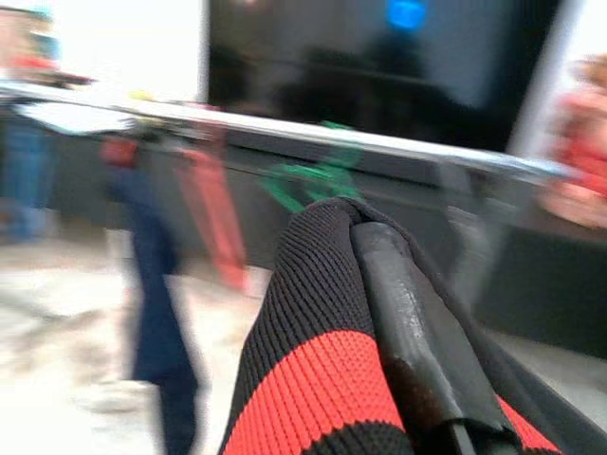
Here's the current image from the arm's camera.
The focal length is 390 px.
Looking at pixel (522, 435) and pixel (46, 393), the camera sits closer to pixel (522, 435).
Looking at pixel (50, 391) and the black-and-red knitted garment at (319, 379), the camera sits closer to the black-and-red knitted garment at (319, 379).
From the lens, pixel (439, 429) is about 63 mm away.
